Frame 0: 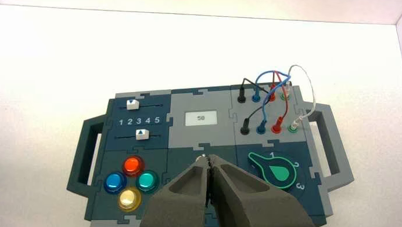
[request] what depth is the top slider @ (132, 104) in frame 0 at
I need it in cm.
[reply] 39.5 centimeters
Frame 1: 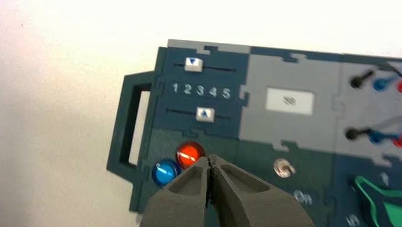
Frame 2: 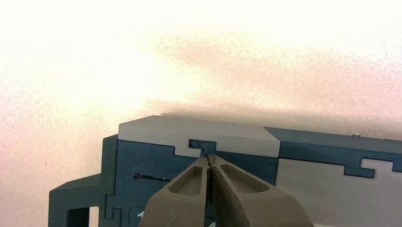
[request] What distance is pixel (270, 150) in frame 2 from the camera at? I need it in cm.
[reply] 14.9 centimeters
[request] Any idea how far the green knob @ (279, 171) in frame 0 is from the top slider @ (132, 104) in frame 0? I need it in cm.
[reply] 24.0 centimeters
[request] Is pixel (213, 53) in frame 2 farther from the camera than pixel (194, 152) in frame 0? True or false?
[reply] False
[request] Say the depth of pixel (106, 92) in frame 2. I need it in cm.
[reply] 24.6 centimeters
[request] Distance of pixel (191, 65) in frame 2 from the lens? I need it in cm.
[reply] 23.6 centimeters
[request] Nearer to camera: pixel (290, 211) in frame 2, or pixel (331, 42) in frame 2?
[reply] Pixel (290, 211) in frame 2
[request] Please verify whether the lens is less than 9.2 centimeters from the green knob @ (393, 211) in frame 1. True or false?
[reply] False
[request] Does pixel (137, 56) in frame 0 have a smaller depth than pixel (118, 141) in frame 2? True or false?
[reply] False
